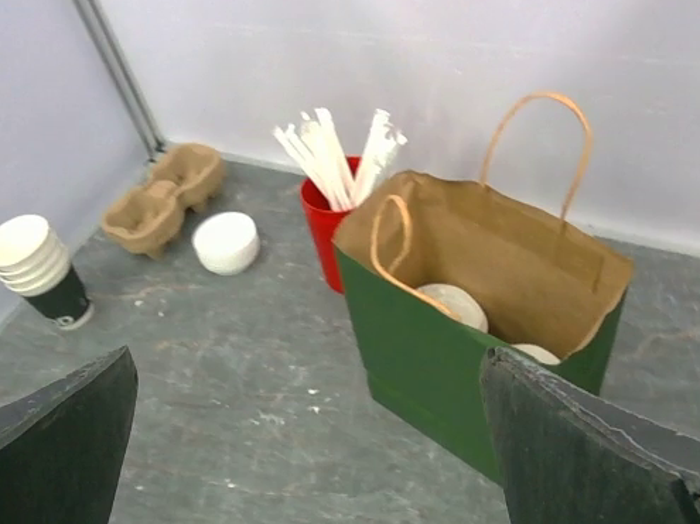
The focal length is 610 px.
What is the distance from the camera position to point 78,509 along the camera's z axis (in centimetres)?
10.7

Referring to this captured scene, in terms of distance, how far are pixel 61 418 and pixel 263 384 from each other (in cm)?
66.2

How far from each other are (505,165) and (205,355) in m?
0.478

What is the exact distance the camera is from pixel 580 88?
0.726 m

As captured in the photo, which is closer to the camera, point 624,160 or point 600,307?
point 600,307

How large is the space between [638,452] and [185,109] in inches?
42.89

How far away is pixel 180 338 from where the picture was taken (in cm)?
81.9

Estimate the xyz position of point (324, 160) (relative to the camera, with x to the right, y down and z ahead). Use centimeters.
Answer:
(-3.2, -12.3, 75.3)

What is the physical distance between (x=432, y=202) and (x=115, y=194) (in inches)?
29.42

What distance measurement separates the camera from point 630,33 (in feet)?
2.161

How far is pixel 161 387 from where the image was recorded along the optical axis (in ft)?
2.521

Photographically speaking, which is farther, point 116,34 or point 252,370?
point 116,34

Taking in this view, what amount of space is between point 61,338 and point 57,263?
0.129 metres

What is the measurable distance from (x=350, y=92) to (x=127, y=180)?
49.8cm

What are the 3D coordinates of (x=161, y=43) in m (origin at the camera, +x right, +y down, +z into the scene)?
(-0.304, -0.353, 0.984)

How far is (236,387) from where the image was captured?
75.0 centimetres

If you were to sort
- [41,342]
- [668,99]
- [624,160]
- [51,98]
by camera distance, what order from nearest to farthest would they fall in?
[668,99] < [624,160] < [41,342] < [51,98]

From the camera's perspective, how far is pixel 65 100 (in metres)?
0.992

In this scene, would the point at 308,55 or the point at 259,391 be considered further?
the point at 308,55

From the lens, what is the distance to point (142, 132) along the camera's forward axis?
114.0cm

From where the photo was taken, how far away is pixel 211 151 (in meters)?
0.972

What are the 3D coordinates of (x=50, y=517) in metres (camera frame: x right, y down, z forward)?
(-0.050, 0.042, 0.096)

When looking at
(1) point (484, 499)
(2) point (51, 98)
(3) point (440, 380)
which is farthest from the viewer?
(2) point (51, 98)
